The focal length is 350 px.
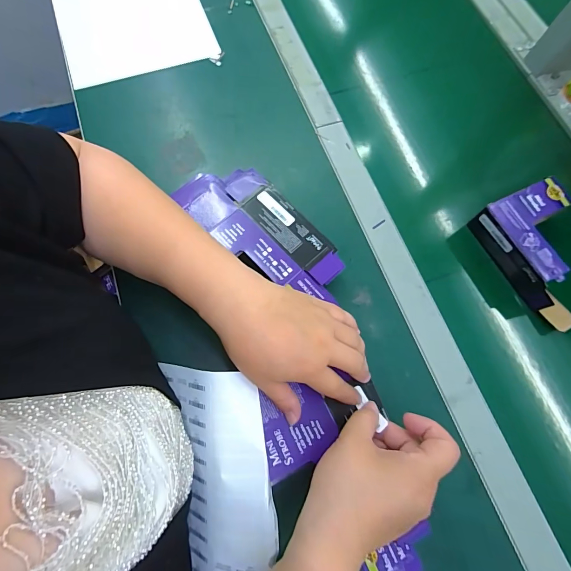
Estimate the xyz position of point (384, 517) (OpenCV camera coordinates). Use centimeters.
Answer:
(6.5, 15.3, 24.3)

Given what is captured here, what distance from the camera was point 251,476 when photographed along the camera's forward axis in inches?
11.51

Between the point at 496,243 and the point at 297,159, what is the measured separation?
0.851ft

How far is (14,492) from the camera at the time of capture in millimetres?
178

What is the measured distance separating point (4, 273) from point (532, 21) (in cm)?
79.0

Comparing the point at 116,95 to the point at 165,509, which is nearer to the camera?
the point at 165,509

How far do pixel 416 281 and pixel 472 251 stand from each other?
10.1cm

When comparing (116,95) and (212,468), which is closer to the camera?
(212,468)

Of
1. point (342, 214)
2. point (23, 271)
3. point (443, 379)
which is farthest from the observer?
point (342, 214)

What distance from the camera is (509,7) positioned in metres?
0.596

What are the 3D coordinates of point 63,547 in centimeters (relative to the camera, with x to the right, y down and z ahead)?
(-11.8, 13.8, 18.1)

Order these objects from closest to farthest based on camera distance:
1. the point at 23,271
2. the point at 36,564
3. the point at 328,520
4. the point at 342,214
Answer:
1. the point at 36,564
2. the point at 23,271
3. the point at 328,520
4. the point at 342,214

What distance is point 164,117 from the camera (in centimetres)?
47.1

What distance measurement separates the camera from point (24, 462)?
17.9 cm

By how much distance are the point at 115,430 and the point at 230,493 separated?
4.84 inches

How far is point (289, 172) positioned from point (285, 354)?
0.270 m

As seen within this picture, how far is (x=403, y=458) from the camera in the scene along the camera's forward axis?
0.265 meters

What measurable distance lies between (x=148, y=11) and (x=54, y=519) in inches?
31.31

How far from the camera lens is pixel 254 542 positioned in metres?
0.286

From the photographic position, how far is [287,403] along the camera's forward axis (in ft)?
1.006

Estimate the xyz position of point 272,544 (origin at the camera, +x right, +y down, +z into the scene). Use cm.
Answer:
(-1.1, 20.4, 28.4)

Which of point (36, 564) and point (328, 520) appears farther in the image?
point (328, 520)

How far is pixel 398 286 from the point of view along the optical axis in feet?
1.393
